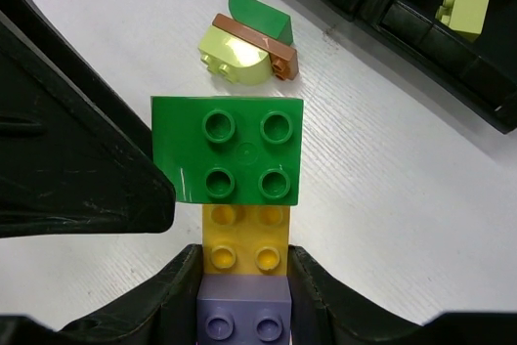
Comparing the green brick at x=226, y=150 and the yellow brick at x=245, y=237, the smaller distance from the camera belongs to the green brick.
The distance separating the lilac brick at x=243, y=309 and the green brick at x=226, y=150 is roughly 5 cm.
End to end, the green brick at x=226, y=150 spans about 4 cm.
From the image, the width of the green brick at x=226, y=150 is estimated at 3 cm.
